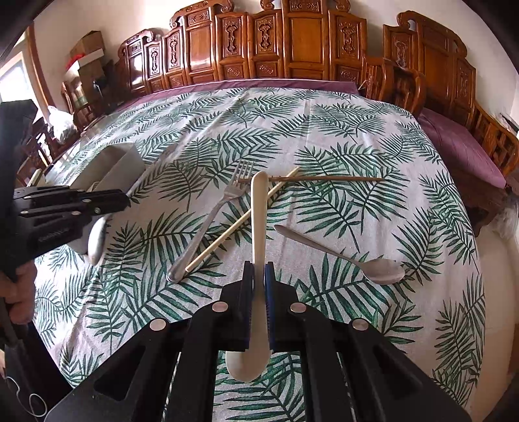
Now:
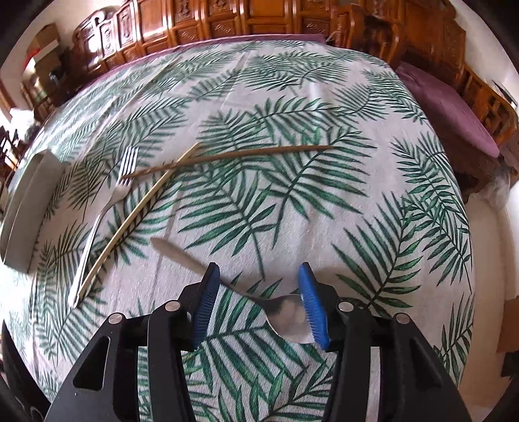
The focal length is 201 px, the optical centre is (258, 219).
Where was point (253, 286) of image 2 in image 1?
[353, 256]
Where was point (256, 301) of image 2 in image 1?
[356, 264]
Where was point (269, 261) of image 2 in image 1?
[360, 242]
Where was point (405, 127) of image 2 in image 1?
[427, 167]
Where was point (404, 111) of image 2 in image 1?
[426, 155]
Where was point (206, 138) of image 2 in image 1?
[302, 164]
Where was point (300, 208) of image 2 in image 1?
[372, 213]
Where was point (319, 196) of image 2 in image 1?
[381, 207]
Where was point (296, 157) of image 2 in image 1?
[364, 184]
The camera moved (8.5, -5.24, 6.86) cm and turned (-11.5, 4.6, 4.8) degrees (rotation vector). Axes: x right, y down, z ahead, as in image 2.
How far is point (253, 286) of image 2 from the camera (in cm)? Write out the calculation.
Match in image 1: (353, 256)
Lens distortion: too large to triangulate
Depth ≈ 12.5 cm
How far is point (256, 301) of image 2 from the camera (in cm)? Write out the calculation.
Match in image 1: (356, 264)
Lens distortion: too large to triangulate
Depth ≈ 12.1 cm
